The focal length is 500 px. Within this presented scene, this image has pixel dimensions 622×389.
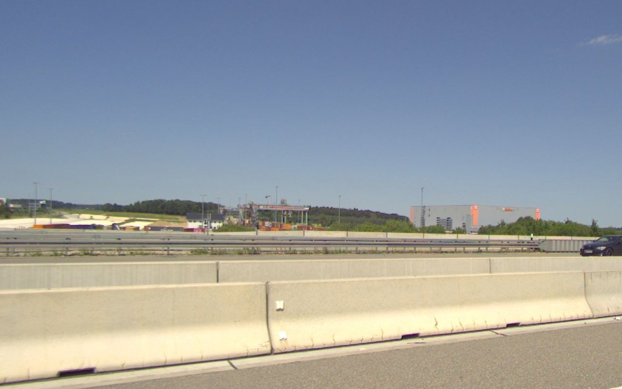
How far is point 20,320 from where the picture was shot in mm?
5104

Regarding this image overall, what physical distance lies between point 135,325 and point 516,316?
221 inches

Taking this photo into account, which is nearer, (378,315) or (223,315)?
(223,315)

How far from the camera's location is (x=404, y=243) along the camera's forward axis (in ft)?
95.3

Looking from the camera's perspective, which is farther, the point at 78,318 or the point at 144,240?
the point at 144,240

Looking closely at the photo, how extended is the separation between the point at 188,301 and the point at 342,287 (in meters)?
1.95

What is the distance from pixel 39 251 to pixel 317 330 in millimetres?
19861

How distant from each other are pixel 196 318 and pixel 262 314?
781mm

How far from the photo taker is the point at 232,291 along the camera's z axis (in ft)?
19.4

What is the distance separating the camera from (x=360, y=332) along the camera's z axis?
21.2ft

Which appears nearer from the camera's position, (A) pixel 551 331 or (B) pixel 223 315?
(B) pixel 223 315

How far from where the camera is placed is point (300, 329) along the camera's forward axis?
20.1 ft

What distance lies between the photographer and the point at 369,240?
2785cm

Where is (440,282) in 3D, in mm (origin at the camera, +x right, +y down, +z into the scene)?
(1932, 1249, 7179)

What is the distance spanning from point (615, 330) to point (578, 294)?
1.46 m

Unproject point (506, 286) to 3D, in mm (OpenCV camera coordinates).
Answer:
(3185, 1440, 7742)

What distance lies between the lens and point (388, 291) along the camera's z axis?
6814 millimetres

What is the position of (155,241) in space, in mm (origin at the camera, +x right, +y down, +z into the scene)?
(-6888, 2046, 23285)

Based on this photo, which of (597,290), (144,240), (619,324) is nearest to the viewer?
(619,324)

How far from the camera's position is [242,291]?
236 inches

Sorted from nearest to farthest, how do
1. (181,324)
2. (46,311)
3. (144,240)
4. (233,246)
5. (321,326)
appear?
(46,311) < (181,324) < (321,326) < (144,240) < (233,246)

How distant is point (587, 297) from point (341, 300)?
507 cm

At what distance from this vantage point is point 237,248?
25.1m
